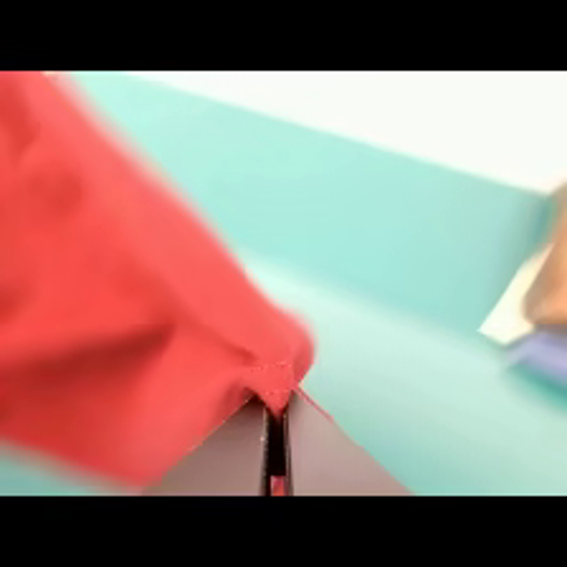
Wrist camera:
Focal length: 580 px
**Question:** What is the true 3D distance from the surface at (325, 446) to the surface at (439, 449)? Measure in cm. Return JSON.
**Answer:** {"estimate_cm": 60.9}

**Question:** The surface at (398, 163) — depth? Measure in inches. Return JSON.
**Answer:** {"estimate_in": 40.9}

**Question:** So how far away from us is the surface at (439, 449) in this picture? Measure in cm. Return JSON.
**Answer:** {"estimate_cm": 68.5}

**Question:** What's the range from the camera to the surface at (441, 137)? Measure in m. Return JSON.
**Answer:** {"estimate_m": 1.068}

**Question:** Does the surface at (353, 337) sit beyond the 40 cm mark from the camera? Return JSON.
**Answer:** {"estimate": true}

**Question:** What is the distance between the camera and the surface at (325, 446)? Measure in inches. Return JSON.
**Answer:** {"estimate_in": 5.0}

